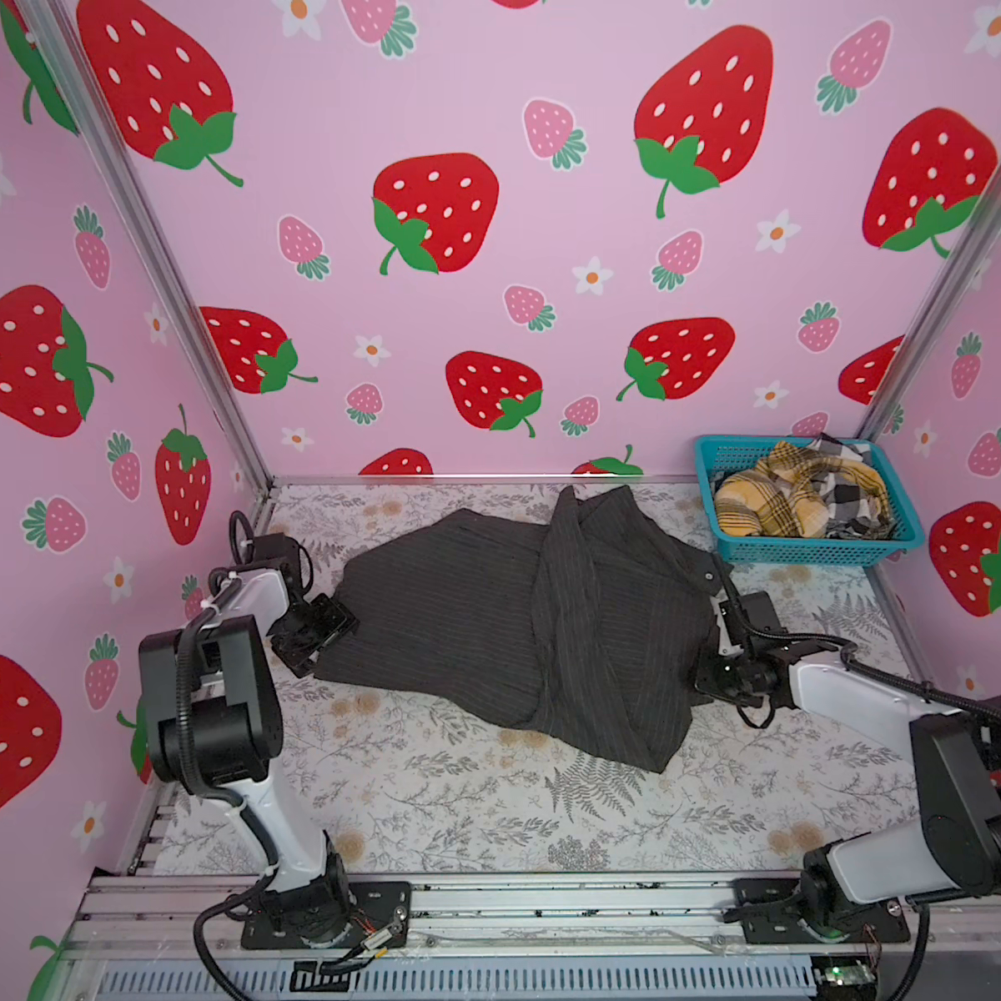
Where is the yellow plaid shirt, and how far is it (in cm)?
(776, 497), 106.5 cm
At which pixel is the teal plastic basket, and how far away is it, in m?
(716, 454), 1.181 m
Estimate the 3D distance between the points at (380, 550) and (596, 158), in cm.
71.0
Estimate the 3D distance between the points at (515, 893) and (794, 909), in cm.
34.6
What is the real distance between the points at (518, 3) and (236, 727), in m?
0.843
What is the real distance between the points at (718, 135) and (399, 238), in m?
0.459
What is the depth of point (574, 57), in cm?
74.3
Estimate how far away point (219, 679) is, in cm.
51.2
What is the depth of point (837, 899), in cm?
65.2
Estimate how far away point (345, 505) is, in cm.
119.5
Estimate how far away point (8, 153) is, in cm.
64.9
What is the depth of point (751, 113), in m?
0.781
